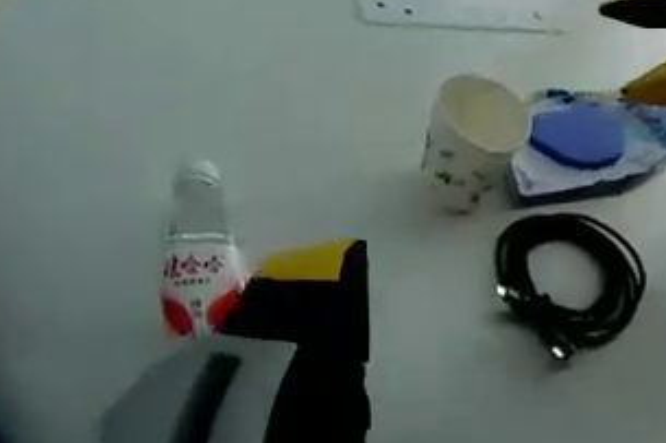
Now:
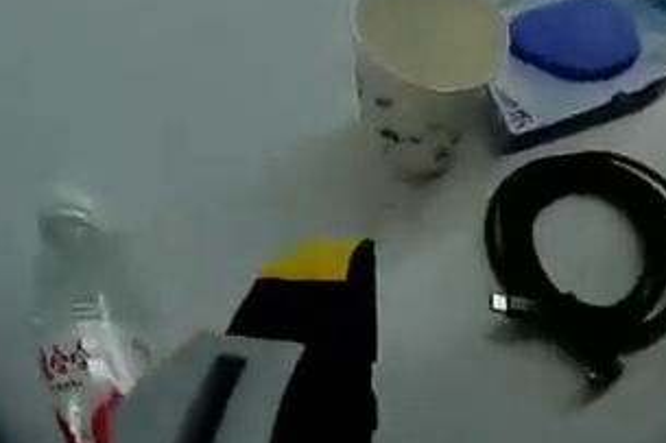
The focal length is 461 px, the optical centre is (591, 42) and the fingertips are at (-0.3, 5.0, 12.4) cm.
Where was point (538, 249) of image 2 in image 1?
[530, 270]
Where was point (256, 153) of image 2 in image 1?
[339, 176]
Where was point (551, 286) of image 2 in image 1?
[536, 293]
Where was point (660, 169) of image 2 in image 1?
[622, 233]
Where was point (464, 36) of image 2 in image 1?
[503, 122]
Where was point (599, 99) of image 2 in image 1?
[586, 182]
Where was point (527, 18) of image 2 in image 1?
[542, 117]
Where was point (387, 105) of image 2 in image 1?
[448, 156]
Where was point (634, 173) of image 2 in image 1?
[602, 233]
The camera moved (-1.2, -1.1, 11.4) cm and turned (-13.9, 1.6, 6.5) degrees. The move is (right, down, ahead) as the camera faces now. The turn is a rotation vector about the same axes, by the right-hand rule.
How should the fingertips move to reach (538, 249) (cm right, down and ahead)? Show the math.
Same point in image 1: (530, 270)
Lens distortion: too large to triangulate
Estimated depth: about 20.4 cm
Right of the camera: about -2.5 cm
Down from the camera: about 9.9 cm
Offset = (right, down, depth) - fingertips = (-2.5, 9.9, 20.4) - (-0.3, 5.0, 12.4) = (-2.2, 4.9, 8.0) cm
Between the fingers? no
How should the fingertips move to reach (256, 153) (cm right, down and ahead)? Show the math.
Same point in image 1: (339, 176)
Lens distortion: too large to triangulate
Estimated depth: about 17.6 cm
Right of the camera: about -16.3 cm
Down from the camera: about 5.4 cm
Offset = (right, down, depth) - fingertips = (-16.3, 5.4, 17.6) - (-0.3, 5.0, 12.4) = (-16.0, 0.4, 5.2) cm
Between the fingers? no
